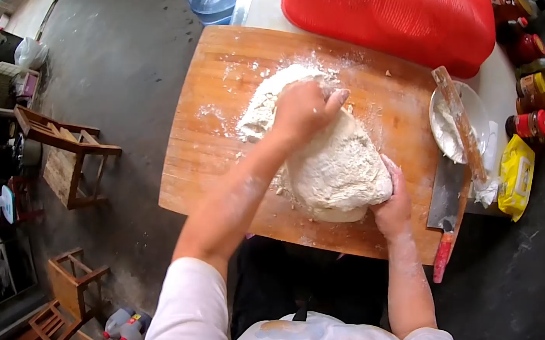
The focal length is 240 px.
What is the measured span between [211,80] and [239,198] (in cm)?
28.1

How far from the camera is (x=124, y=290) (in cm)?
105.9

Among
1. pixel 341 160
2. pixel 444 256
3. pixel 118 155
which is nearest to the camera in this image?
pixel 341 160

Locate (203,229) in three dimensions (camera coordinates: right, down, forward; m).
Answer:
(-0.088, 0.074, 0.283)

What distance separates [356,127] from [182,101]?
345mm

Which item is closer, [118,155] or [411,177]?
[411,177]

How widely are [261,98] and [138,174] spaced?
92.9cm

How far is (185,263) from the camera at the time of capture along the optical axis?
0.848 feet

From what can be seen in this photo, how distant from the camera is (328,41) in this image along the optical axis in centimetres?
42.4

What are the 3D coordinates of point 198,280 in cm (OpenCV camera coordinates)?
(-8.7, 12.4, 23.9)

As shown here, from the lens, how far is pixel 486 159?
389mm

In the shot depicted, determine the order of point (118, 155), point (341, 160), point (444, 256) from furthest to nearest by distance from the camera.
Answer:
point (118, 155) → point (444, 256) → point (341, 160)

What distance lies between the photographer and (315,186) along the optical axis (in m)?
0.36

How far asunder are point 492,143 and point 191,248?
2.202 feet

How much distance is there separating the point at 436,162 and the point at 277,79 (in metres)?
0.36

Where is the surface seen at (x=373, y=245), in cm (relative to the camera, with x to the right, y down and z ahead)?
(20.3, 15.2, 42.7)

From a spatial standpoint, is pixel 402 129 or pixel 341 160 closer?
pixel 341 160

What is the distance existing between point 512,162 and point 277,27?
0.67 metres

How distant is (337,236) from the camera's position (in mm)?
429

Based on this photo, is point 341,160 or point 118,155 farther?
point 118,155

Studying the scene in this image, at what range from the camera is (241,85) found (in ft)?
1.46

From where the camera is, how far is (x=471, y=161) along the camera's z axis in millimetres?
328

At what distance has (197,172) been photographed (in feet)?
1.51
